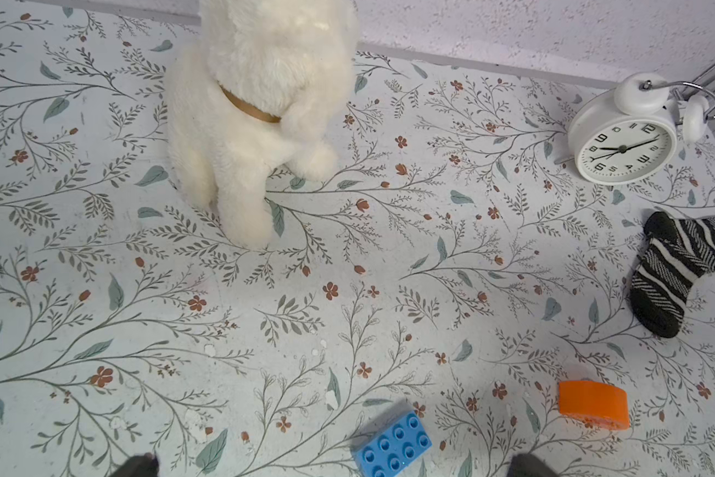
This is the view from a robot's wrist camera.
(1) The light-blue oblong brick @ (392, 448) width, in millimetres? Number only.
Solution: 34
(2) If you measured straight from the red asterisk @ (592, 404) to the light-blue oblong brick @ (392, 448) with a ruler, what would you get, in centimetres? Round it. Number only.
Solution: 21
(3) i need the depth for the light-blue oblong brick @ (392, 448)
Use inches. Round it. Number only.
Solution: 12
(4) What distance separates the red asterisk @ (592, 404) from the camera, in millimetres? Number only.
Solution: 362
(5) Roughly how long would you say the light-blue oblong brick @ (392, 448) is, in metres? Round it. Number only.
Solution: 0.07
